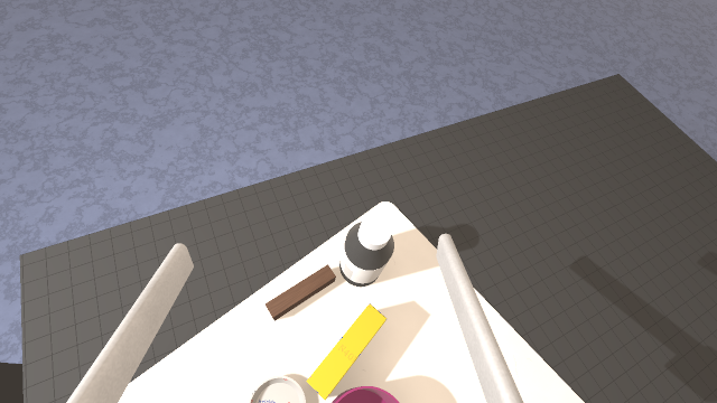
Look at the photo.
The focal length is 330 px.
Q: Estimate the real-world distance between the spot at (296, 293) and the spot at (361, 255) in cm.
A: 9.1
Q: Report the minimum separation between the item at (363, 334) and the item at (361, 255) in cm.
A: 2.9
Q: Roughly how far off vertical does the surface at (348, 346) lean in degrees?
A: 90
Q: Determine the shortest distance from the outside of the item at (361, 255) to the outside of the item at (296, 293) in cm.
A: 1.1
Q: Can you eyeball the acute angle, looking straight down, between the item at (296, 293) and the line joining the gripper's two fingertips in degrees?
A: 33
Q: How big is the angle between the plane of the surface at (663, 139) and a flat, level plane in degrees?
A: 0
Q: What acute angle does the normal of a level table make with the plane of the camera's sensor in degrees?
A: 60
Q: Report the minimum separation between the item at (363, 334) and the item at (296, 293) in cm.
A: 4.8
